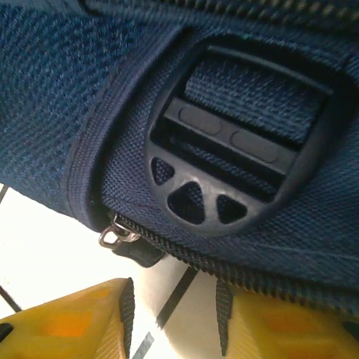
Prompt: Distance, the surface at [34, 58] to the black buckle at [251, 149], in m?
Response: About 0.061 m

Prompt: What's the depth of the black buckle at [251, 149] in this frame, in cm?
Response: About 5.6 cm

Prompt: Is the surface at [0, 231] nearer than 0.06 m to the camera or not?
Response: No

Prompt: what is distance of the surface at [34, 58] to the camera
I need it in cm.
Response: About 7.7 cm

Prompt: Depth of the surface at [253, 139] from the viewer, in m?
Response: About 0.056 m

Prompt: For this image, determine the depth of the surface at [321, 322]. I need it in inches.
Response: About 2.5 in

